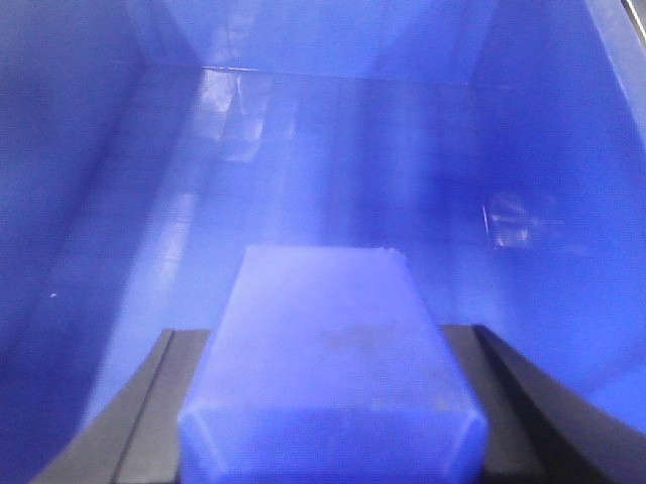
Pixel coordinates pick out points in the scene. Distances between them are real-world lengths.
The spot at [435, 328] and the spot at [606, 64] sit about 20.9 cm from each other.
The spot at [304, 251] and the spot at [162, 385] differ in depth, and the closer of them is the spot at [162, 385].
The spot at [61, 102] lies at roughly 34.9 cm from the camera.
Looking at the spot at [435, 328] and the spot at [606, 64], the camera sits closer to the spot at [435, 328].
